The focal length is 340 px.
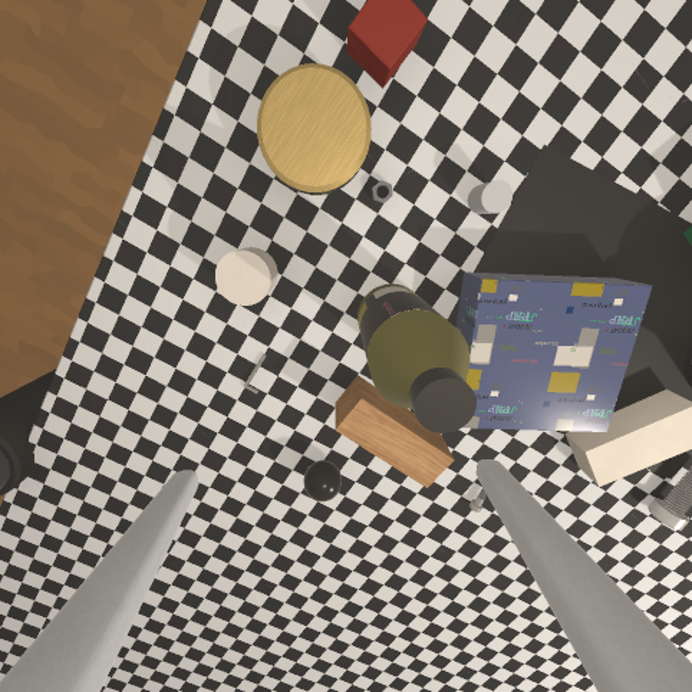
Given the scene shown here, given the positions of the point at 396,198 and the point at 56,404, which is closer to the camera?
the point at 396,198

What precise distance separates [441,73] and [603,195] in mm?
174

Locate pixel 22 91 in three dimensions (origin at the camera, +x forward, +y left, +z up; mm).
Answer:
(856, 858, 680)

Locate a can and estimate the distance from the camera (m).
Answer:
(313, 128), 0.243 m

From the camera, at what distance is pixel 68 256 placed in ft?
3.295

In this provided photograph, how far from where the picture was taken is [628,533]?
0.433m

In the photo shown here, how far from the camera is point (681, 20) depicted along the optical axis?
10.16 inches

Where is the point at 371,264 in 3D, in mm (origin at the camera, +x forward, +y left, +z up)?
(313, -23, 76)

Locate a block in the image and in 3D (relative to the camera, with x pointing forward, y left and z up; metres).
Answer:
(391, 432), at (0.317, -0.041, -0.076)

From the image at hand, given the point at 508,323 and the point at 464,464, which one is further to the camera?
the point at 464,464

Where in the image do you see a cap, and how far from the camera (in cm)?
(490, 197), 26.9 cm

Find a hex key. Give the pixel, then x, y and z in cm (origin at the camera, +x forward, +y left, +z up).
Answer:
(253, 373), at (34.2, 9.2, -2.6)

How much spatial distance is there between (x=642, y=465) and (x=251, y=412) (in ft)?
1.305

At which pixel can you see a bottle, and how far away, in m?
(417,358), 0.189 m

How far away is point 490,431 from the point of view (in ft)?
1.240

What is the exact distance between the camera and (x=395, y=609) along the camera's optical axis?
1.528 feet

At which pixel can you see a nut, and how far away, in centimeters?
(389, 191), 28.4 centimeters

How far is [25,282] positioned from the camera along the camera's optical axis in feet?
3.366

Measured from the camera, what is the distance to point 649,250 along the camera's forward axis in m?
0.317

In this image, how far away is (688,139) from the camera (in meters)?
0.287

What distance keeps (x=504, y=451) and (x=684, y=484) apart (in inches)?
7.66

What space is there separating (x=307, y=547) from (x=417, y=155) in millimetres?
438

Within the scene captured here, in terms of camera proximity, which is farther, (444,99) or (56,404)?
(56,404)
